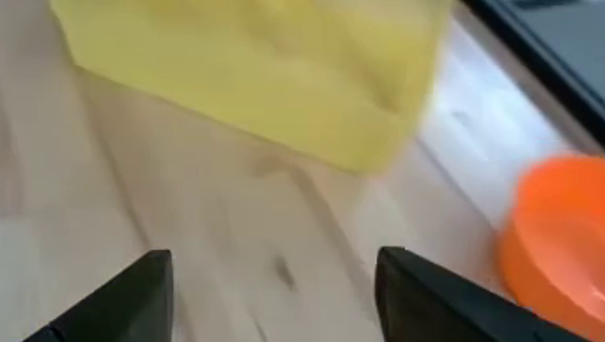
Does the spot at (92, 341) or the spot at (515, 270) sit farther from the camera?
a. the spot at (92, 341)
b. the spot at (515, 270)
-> b. the spot at (515, 270)
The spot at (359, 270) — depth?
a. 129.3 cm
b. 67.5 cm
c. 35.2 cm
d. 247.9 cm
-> c. 35.2 cm
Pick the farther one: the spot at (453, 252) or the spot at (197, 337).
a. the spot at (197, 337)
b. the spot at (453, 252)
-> b. the spot at (453, 252)
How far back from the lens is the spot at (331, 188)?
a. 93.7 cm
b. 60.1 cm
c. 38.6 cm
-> c. 38.6 cm
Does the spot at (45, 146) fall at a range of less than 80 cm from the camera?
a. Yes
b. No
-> a. Yes
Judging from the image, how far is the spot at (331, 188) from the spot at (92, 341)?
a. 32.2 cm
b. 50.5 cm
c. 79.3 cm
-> a. 32.2 cm
